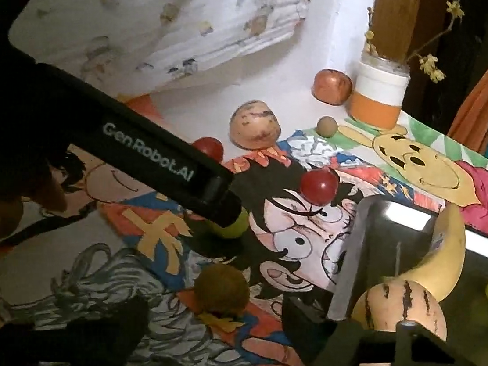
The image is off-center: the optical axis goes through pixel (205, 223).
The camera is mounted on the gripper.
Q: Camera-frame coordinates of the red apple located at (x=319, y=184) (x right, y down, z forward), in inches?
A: (3.4, -1.3, 10.2)
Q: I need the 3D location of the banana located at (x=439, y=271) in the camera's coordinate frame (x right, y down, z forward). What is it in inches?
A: (5.9, 1.3, 7.1)
